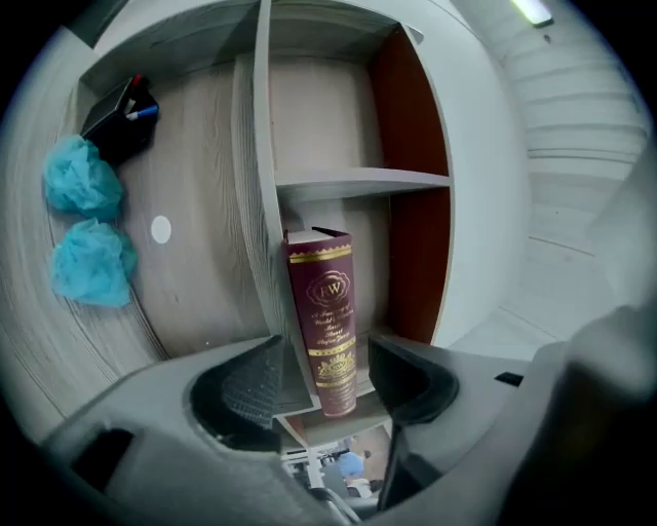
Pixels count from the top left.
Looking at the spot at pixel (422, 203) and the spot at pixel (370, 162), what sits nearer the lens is the spot at pixel (422, 203).
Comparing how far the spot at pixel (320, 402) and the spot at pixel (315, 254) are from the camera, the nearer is the spot at pixel (315, 254).
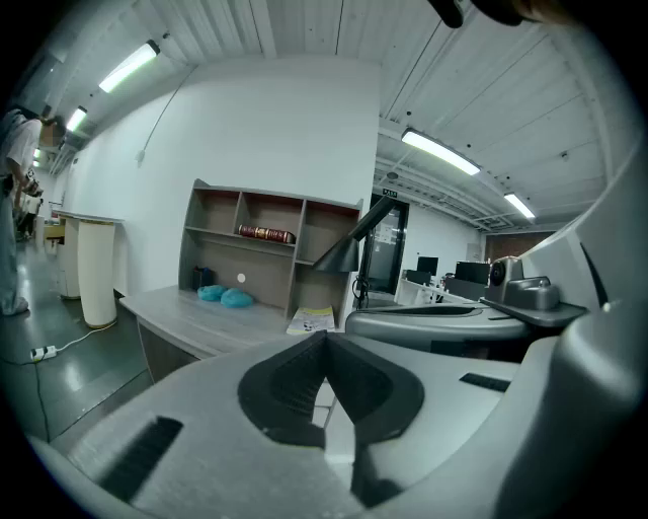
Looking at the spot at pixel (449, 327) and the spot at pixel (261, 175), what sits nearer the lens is the spot at pixel (449, 327).
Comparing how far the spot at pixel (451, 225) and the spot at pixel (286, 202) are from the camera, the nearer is the spot at pixel (286, 202).
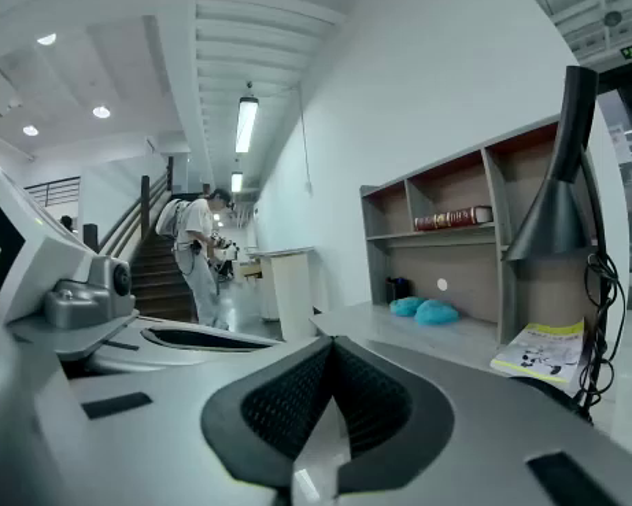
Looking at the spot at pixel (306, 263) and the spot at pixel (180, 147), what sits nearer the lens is the spot at pixel (306, 263).
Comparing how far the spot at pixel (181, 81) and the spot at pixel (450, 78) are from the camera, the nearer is the spot at pixel (450, 78).
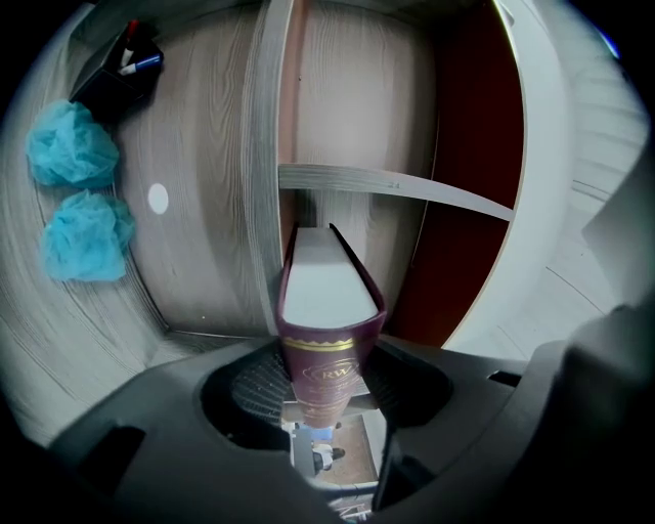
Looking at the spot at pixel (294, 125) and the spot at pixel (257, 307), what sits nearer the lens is the spot at pixel (294, 125).
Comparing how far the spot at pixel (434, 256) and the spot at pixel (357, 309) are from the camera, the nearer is the spot at pixel (357, 309).
